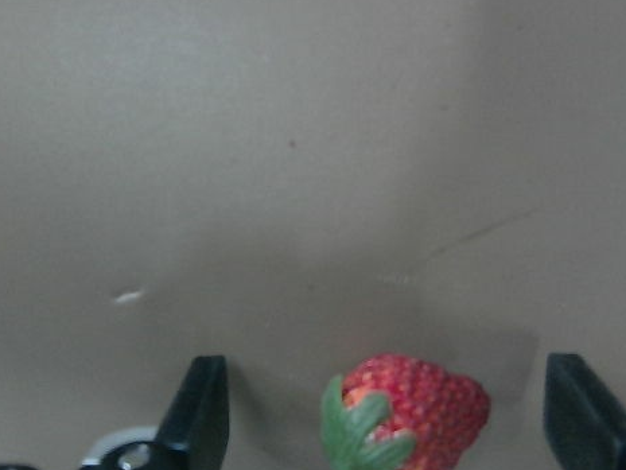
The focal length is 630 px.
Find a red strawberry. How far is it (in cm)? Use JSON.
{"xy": [400, 420], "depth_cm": 13.5}
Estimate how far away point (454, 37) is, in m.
0.121
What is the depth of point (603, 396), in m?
0.125
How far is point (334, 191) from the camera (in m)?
0.131
